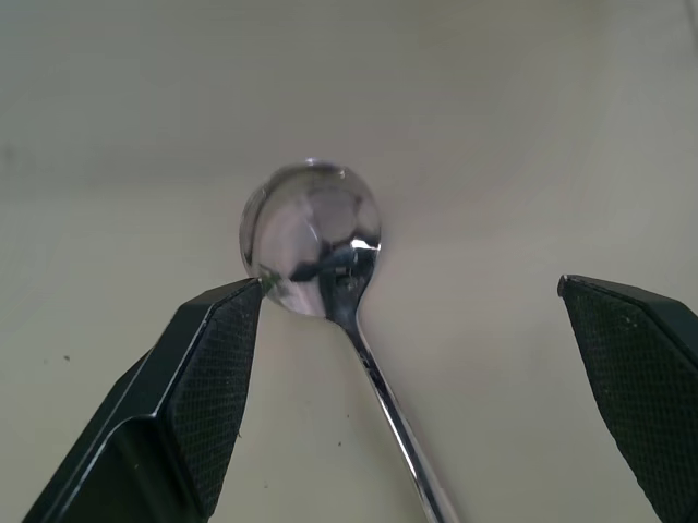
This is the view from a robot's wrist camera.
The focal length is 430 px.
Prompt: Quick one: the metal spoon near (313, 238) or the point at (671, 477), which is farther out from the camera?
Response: the metal spoon near (313, 238)

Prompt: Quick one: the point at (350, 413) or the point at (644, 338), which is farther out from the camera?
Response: the point at (350, 413)

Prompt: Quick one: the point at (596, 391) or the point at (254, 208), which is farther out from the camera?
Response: the point at (254, 208)

